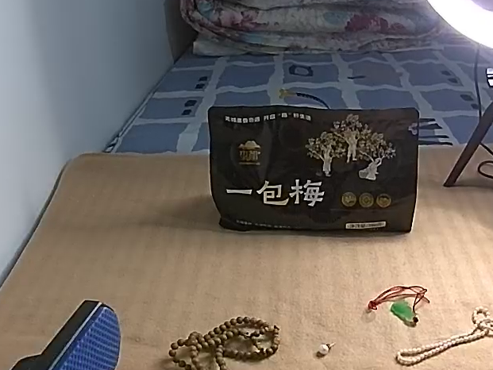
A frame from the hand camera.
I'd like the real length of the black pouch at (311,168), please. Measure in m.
~0.232 meters
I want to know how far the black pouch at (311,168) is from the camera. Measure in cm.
~54.8 centimeters
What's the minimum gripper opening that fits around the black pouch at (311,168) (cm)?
~14.1 centimeters
